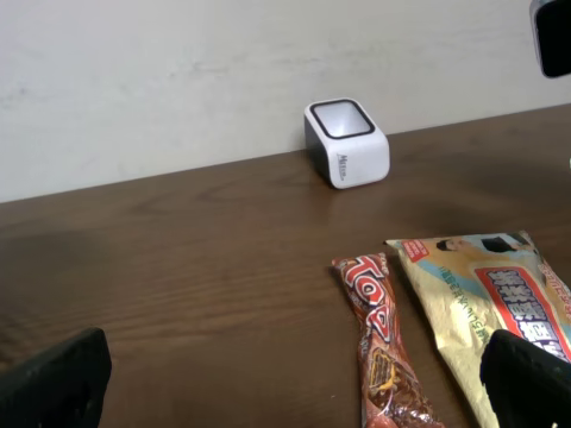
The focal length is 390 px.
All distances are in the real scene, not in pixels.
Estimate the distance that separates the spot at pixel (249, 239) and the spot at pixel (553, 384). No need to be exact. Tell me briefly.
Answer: They're about 382 millimetres apart.
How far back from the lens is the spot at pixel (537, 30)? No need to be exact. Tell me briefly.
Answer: I'd estimate 205 millimetres.
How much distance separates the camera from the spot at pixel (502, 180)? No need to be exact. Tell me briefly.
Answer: Approximately 514 millimetres.
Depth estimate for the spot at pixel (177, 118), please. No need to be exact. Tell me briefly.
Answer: 577 millimetres from the camera.
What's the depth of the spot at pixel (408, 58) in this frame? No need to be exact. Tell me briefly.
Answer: Approximately 628 millimetres.
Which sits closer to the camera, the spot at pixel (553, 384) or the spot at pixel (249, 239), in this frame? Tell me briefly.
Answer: The closer one is the spot at pixel (553, 384).
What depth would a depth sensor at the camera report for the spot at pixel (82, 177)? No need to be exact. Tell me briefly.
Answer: The spot at pixel (82, 177) sits about 582 millimetres away.
